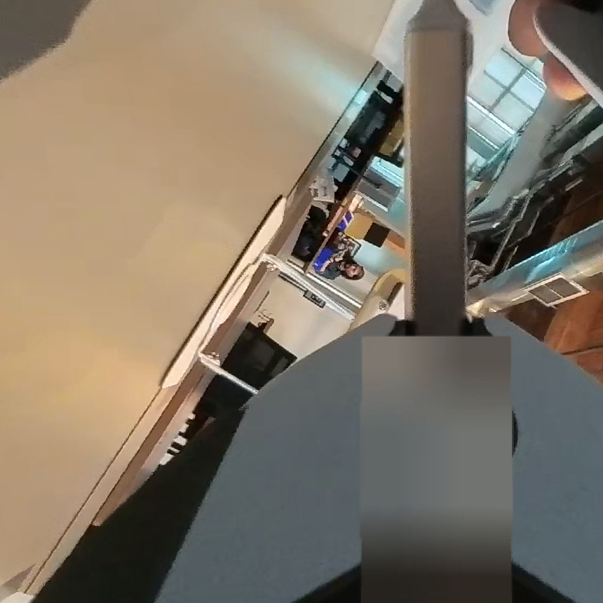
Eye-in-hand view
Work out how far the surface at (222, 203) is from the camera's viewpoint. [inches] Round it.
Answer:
About 15 in
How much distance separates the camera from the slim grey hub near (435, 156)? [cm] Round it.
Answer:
About 12 cm
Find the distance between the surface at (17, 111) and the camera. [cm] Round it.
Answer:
About 14 cm
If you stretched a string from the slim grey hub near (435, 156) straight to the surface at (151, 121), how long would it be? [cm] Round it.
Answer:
About 11 cm
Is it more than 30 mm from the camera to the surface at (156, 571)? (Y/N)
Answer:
Y
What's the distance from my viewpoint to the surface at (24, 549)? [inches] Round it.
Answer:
About 17 in
